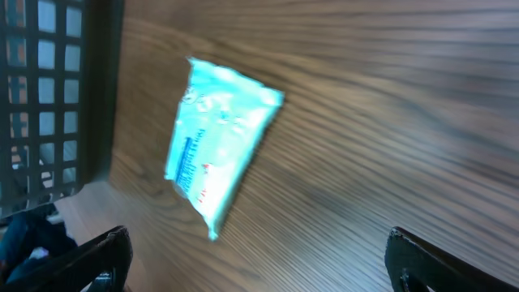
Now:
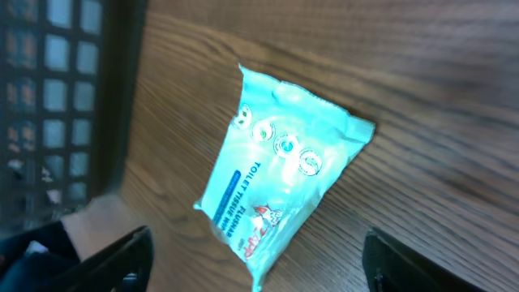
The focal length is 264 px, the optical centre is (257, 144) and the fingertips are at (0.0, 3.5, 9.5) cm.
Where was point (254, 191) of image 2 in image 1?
[202, 152]
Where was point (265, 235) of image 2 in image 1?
[212, 187]
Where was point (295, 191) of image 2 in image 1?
[231, 149]
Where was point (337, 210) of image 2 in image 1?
[266, 164]
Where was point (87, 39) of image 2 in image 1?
[72, 42]
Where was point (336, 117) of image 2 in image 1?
[255, 89]
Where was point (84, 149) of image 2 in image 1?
[73, 136]
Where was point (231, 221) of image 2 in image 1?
[187, 178]
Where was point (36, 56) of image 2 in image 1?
[30, 58]
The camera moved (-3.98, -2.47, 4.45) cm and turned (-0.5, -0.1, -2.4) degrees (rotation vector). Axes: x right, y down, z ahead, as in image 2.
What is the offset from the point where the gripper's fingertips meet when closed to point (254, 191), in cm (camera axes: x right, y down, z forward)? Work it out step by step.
Same point in image 1: (202, 152)
Lens distortion: small
With the camera's turn undone = (202, 152) rotated by (0.5, 0.1, 2.4) degrees = (202, 147)
Parallax in x = 202 - 254 = -52 px
Pixels from centre = 202 - 257 = -55 px
Depth = (focal length × move right - pixels from centre × move ahead) / parallax = (264 × (-3.98) - (-55) × 4.45) / (-52) = (-1050.72 - (-244.75)) / (-52) = -805.97 / (-52) = 15.5 cm
Right of the camera = (x - centre x) × depth / focal length = (254 - 257) × 15.5 / 264 = -0.2 cm
Down from the camera = (y - centre y) × depth / focal length = (191 - 144) × 15.5 / 264 = 2.8 cm
Offset = (right, down, depth) - fingertips = (-0.2, 2.8, 15.5) - (0.0, 3.5, 9.5) = (-0.2, -0.7, 6.0) cm
Is that point where the fingertips would close? no
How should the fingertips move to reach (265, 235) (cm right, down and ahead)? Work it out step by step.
Same point in image 1: (212, 187)
Lens distortion: small
With the camera's turn undone = (212, 187) rotated by (0.5, 0.1, 2.4) degrees = (211, 183)
Parallax in x = 211 - 265 = -54 px
Pixels from centre = 211 - 257 = -46 px
Depth = (focal length × move right - pixels from centre × move ahead) / parallax = (264 × (-3.98) - (-46) × 4.45) / (-54) = (-1050.72 - (-204.7)) / (-54) = -846.02 / (-54) = 15.7 cm
Right of the camera = (x - centre x) × depth / focal length = (265 - 257) × 15.7 / 264 = 0.5 cm
Down from the camera = (y - centre y) × depth / focal length = (235 - 144) × 15.7 / 264 = 5.4 cm
Offset = (right, down, depth) - fingertips = (0.5, 5.4, 15.7) - (0.0, 3.5, 9.5) = (0.5, 1.9, 6.2) cm
Is that point where the fingertips would close? no
